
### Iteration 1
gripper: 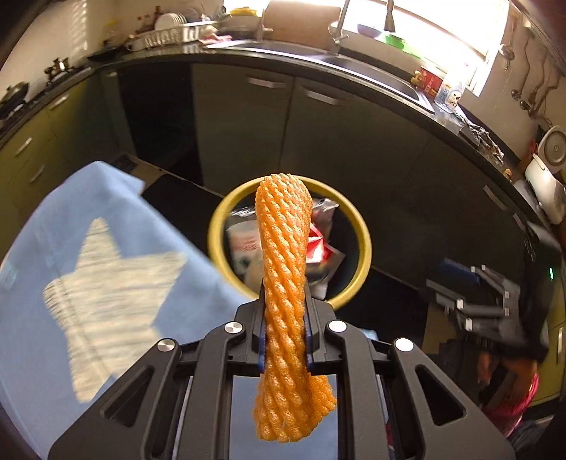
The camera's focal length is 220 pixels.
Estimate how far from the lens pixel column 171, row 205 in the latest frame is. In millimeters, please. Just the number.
1057

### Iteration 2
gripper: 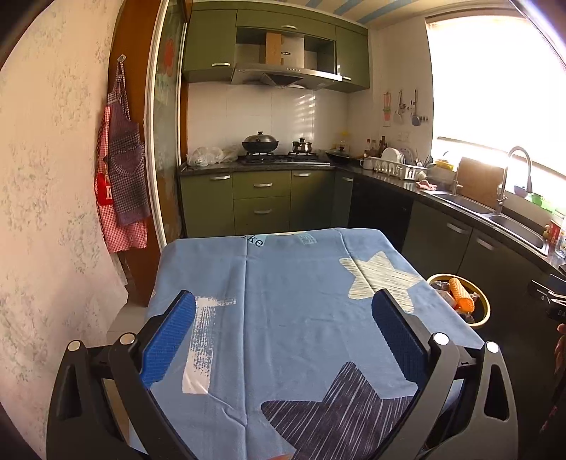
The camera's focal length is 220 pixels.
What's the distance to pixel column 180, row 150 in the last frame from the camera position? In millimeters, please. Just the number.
1585
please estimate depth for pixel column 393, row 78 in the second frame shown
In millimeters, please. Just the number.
1430
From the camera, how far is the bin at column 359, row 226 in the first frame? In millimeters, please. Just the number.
334
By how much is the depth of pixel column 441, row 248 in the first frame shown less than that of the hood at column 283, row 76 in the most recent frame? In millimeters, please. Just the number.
848
